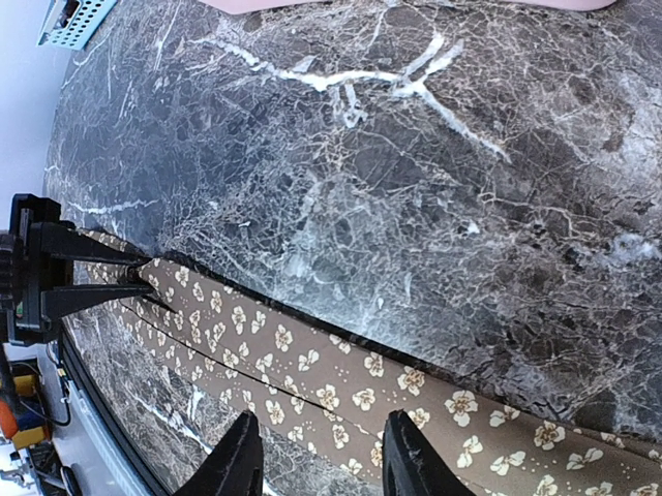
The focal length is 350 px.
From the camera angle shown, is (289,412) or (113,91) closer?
(289,412)

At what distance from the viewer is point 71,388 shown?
0.41 metres

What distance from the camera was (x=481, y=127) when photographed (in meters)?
0.11

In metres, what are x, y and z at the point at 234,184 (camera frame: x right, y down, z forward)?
(-0.046, -0.034, 0.182)

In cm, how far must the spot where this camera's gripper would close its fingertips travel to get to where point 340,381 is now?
4.5

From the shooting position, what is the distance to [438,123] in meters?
0.12

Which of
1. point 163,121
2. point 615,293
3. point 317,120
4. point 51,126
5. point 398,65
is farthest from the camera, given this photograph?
point 51,126

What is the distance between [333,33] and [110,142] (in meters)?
0.27

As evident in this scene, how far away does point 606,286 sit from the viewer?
0.09 meters

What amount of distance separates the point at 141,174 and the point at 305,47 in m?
0.17

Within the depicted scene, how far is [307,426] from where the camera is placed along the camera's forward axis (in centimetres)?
14.8

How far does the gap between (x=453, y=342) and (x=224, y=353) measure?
0.399 ft

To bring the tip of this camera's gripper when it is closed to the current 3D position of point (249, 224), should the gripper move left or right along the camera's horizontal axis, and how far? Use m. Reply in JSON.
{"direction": "left", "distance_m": 0.036}

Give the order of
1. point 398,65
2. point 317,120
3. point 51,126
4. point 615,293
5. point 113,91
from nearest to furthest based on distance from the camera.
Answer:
point 615,293 < point 398,65 < point 317,120 < point 113,91 < point 51,126

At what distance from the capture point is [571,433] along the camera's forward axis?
0.09 m

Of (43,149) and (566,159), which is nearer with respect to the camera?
(566,159)

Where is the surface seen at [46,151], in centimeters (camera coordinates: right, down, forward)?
(-55.3, -19.6, 54.6)

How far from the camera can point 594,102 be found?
8.4cm

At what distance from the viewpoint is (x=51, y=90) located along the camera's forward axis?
1.678 feet

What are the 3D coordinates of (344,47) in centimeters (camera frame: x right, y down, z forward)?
(1.1, -9.0, 14.1)

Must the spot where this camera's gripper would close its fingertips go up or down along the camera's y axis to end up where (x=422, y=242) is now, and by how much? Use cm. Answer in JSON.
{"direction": "up", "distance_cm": 5.4}

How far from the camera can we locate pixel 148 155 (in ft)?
0.80

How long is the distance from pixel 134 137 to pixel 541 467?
0.34 m

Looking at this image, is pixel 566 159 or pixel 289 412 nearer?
pixel 566 159

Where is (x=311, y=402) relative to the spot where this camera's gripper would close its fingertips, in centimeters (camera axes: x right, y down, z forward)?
(-0.4, 1.6, 5.4)

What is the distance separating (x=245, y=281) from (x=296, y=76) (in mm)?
105

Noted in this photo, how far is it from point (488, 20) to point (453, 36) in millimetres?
16
